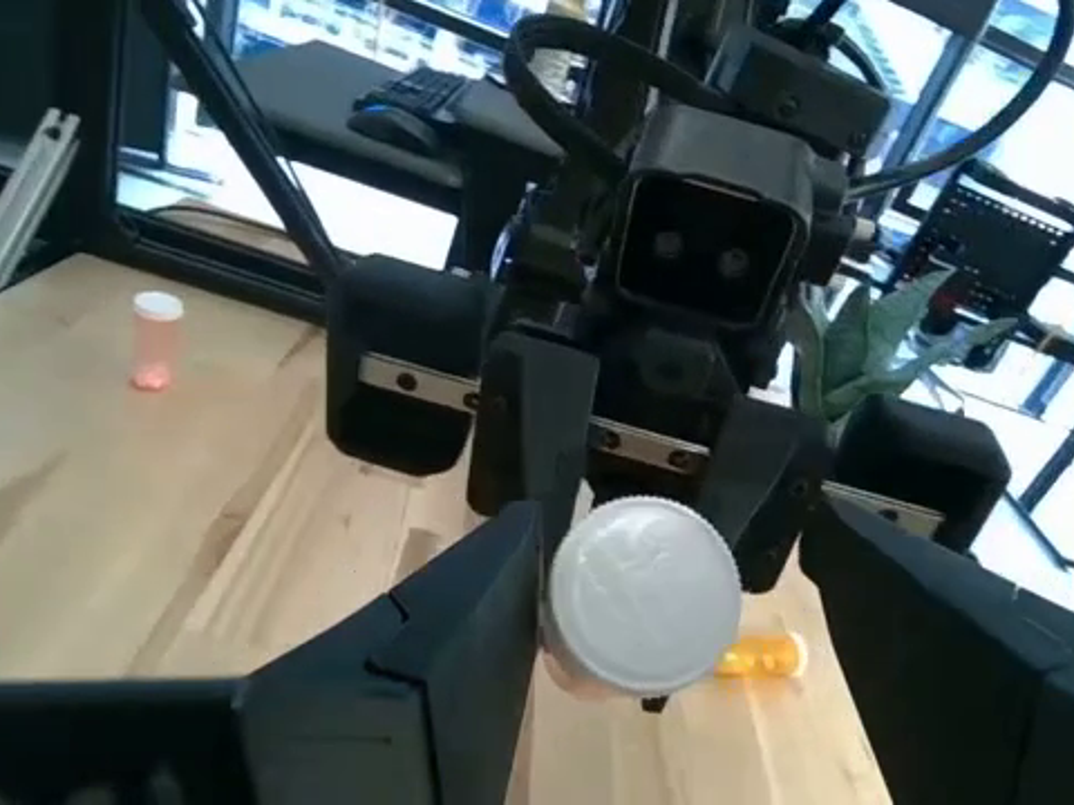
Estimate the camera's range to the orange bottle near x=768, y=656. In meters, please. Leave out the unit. 0.461
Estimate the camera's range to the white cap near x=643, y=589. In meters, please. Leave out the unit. 0.096
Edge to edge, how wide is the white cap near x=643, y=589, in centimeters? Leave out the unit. 2.6
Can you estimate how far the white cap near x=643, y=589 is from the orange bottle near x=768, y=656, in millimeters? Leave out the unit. 400
